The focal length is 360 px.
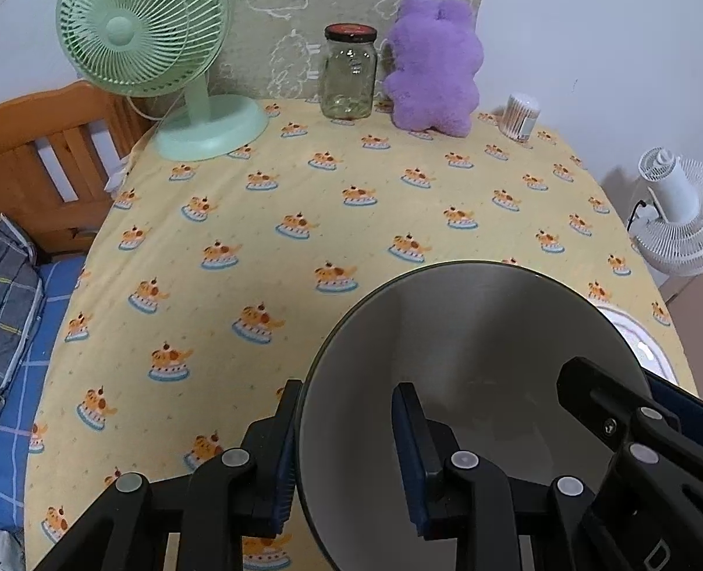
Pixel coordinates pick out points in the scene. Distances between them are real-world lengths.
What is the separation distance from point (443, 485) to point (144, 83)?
1.438 feet

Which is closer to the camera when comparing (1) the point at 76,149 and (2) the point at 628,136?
(1) the point at 76,149

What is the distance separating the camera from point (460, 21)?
39.6 centimetres

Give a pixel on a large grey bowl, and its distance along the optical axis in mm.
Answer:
(468,352), 130 mm

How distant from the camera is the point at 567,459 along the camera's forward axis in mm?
111

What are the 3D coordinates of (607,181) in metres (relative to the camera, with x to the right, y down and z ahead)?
(0.624, -0.261, 0.683)

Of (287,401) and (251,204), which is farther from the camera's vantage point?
(251,204)

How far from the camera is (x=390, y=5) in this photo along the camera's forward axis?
0.414 metres

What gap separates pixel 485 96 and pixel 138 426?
67.8 centimetres

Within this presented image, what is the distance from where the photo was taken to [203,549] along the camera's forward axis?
4.6cm

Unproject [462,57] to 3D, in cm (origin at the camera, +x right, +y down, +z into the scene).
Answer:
(15.3, -31.6, 40.4)

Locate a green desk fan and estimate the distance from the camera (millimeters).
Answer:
(148, 38), 245 millimeters

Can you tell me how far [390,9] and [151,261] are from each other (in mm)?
481

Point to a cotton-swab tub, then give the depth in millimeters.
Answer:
[520, 116], 478 millimeters

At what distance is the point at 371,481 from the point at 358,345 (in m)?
0.051

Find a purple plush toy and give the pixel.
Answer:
(433, 67)

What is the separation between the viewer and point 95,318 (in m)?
0.277

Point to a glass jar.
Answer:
(350, 72)

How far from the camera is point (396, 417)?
4.01 inches

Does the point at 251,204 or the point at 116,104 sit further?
the point at 116,104

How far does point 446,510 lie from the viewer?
0.207ft

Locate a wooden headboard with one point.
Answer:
(25,166)

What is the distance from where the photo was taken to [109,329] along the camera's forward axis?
27.2 cm
